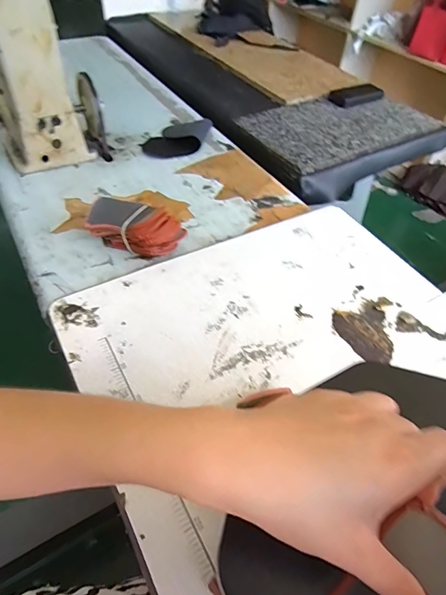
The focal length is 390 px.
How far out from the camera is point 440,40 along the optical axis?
6.590ft

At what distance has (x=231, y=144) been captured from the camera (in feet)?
3.064

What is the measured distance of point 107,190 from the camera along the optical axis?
76.6cm

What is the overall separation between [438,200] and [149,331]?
2180 millimetres

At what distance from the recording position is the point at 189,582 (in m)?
0.346

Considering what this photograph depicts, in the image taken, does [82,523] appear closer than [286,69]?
Yes

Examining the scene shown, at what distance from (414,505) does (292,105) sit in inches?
42.88

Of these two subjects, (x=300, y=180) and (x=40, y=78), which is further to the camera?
(x=300, y=180)

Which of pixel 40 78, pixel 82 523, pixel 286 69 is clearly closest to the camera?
pixel 40 78

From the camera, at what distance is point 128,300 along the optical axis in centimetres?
54.9

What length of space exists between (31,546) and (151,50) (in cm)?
167.4

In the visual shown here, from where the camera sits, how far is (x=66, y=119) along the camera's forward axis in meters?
0.762

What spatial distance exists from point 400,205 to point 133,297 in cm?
211.1

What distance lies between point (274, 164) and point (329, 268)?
1.235 ft

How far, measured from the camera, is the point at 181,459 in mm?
178

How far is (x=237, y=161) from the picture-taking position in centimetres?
88.4

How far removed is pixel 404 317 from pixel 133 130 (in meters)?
0.752

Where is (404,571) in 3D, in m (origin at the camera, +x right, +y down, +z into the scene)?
(0.088, 0.134, 0.188)

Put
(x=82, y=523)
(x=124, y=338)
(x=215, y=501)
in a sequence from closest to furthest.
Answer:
(x=215, y=501)
(x=124, y=338)
(x=82, y=523)

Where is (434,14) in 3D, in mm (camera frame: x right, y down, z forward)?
(1125, -1507, 2055)

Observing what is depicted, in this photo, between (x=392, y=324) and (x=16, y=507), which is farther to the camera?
(x=16, y=507)

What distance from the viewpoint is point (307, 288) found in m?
0.589

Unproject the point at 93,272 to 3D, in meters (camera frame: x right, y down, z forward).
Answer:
(-0.204, -0.039, 0.610)
